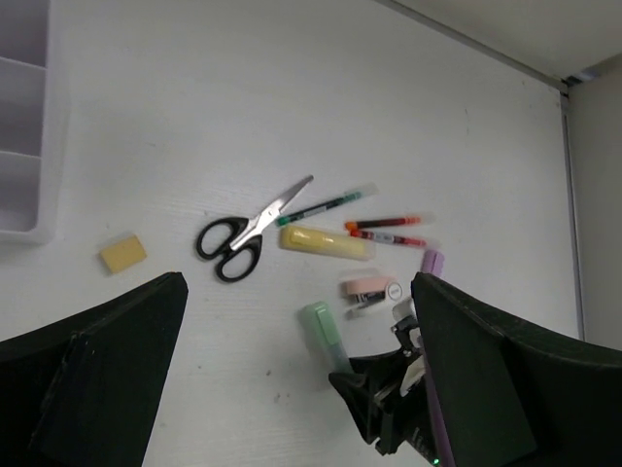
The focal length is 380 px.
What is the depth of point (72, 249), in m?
0.322
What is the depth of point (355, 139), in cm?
47.7
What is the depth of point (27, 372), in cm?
6.8
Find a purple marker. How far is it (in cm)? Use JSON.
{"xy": [432, 261], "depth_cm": 50.1}
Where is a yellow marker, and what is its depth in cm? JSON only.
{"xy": [326, 242], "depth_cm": 42.3}
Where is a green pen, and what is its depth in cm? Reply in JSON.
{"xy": [321, 206], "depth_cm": 43.4}
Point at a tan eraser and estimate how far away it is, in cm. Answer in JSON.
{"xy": [122, 253], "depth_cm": 33.0}
